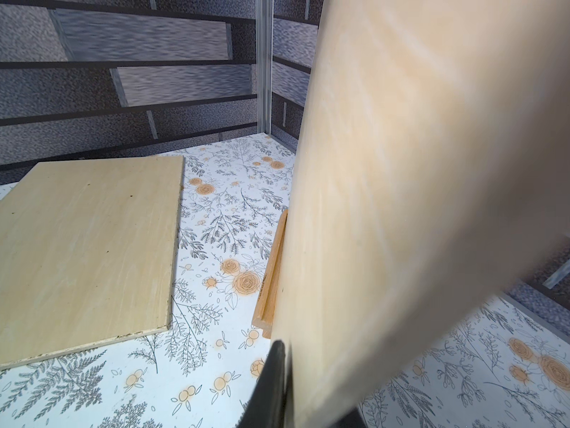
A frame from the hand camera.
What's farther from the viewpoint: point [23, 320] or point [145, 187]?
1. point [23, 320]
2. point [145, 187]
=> 2.
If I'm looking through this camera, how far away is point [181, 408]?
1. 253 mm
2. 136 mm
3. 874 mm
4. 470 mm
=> 1.
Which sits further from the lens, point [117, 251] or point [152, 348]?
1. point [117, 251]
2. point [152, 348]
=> 1.
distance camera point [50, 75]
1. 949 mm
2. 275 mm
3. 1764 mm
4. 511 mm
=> 4.
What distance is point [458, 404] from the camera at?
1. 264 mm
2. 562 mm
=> 1.
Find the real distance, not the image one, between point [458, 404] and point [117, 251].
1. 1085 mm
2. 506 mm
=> 2.
